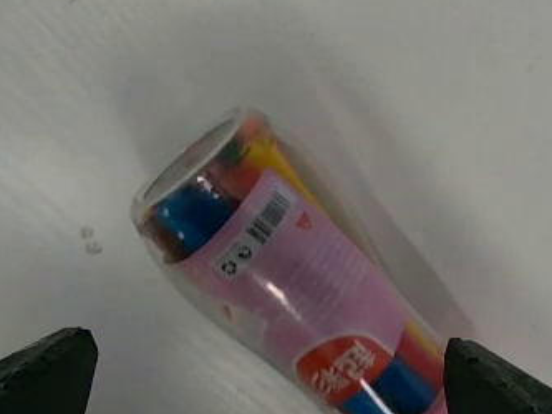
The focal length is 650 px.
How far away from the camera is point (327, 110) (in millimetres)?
190

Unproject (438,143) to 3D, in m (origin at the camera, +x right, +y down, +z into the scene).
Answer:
(0.048, -0.019, 0.195)

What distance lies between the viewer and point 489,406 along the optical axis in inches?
4.36

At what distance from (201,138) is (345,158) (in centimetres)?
4.2

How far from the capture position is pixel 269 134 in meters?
0.183

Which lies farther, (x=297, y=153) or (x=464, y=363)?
(x=297, y=153)

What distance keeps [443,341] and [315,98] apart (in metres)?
0.090

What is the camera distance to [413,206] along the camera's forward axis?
0.199 metres

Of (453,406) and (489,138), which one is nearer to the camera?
(453,406)

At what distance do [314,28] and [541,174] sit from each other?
8.2 centimetres

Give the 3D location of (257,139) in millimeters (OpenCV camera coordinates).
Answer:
(-4, -16, 165)

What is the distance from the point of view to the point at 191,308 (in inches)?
7.94

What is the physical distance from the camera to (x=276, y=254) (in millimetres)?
158

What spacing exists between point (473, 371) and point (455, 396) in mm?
15

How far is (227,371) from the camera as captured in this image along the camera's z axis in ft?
0.683

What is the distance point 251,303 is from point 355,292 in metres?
0.027

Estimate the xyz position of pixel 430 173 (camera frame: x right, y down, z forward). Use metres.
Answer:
(0.046, -0.010, 0.197)

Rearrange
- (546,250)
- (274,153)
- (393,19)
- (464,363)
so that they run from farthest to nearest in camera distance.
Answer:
(546,250) → (393,19) → (274,153) → (464,363)

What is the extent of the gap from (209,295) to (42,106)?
7.2cm

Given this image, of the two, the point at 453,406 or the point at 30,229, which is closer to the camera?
the point at 453,406

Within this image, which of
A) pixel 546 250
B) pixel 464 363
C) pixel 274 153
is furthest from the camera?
pixel 546 250

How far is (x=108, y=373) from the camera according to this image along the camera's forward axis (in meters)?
0.205

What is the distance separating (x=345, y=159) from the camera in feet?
0.637
